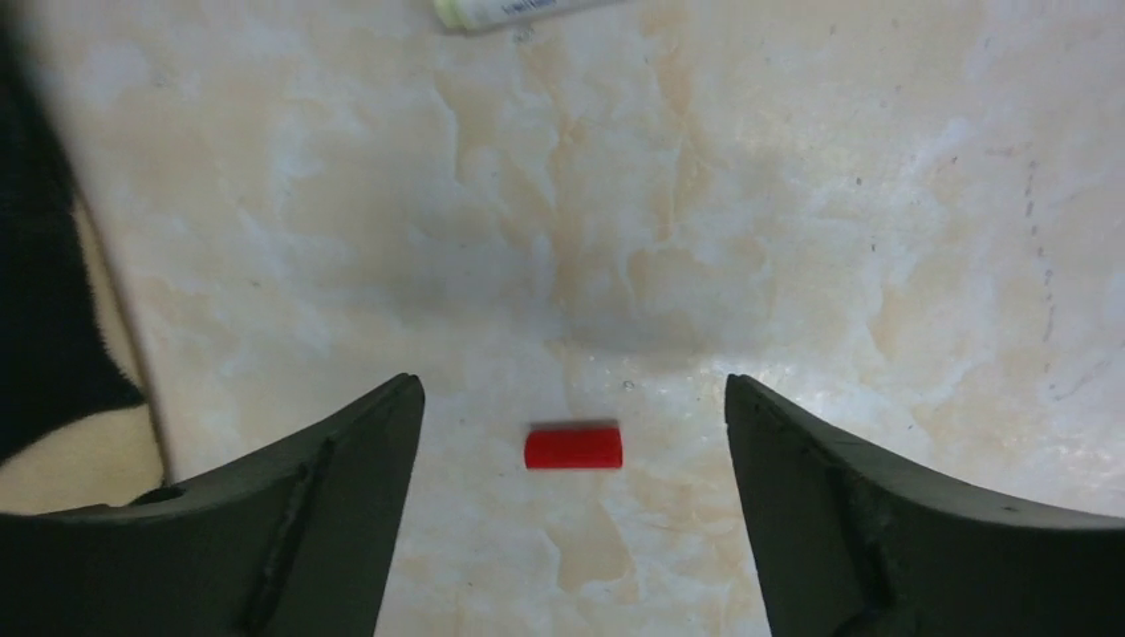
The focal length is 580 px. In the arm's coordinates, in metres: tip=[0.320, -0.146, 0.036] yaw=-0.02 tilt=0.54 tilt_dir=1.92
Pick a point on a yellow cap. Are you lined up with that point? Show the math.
Yellow cap: pixel (455, 25)
Going straight down, the gripper lands at: (591, 350)
Offset right in the image ~ -0.034 m
Offset up in the image ~ 0.089 m
Image right, in the arm's axes = (cos(yaw), sin(yaw)) = (cos(-0.02), sin(-0.02)) = (1.000, -0.020)
Image up, in the arm's axes = (-sin(yaw), cos(yaw)) = (0.020, 1.000)
Move = offset right * image right + offset up * image up = -0.034 * (1.000, -0.020) + 0.089 * (0.020, 1.000) = (-0.032, 0.090) m
New position = tip + move = (0.320, -0.146) + (-0.032, 0.090) = (0.288, -0.056) m
Length of the move = sqrt((-0.032)**2 + 0.090**2) = 0.096 m
Lined up (within 0.02 m)? 0.096 >= 0.02, so no
